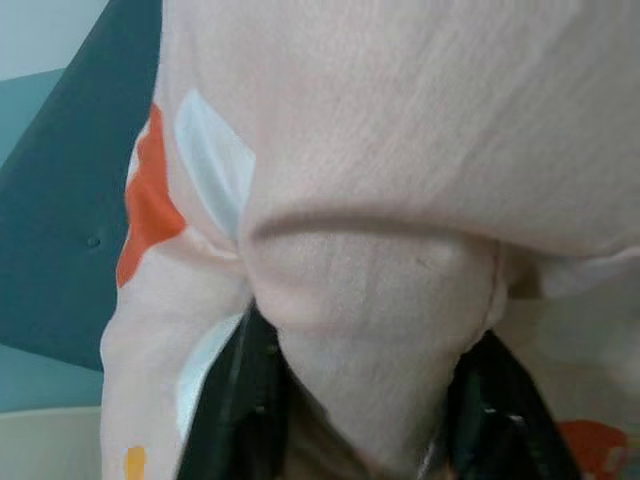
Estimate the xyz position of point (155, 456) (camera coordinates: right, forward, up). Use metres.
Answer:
(-0.043, 0.105, -0.058)

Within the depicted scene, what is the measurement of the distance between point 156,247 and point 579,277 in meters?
0.112

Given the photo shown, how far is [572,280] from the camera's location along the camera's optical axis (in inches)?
2.88

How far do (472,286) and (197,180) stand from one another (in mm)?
60

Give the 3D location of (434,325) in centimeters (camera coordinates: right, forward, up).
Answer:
(1.8, 6.4, -1.4)

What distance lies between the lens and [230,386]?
0.068m

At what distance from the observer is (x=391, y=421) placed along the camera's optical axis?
2.79 inches

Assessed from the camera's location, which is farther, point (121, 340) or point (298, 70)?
point (121, 340)

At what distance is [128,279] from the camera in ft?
0.445

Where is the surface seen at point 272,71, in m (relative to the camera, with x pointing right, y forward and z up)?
(-0.007, 0.061, 0.025)

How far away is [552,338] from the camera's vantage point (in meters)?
0.090

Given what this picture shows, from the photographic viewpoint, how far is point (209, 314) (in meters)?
0.110

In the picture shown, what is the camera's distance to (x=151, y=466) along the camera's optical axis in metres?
0.106

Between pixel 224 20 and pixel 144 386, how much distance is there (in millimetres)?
99

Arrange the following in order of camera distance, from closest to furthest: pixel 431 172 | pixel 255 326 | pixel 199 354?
pixel 431 172 → pixel 255 326 → pixel 199 354

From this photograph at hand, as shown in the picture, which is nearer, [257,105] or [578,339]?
[257,105]

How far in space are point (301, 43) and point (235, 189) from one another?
0.031 meters

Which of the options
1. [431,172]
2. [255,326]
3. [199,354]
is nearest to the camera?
[431,172]

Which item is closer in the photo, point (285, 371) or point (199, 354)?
point (285, 371)

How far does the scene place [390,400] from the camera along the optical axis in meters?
0.069

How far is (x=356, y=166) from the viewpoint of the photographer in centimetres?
5.5

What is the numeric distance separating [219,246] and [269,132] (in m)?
0.052
